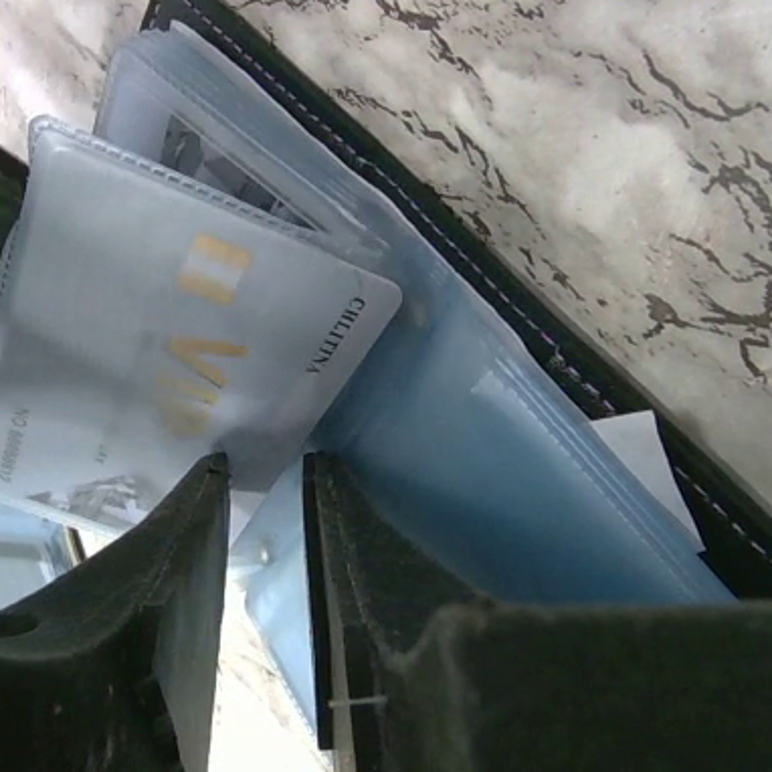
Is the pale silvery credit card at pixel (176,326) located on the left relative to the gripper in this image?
Yes

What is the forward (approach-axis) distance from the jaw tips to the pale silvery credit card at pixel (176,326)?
0.2 in

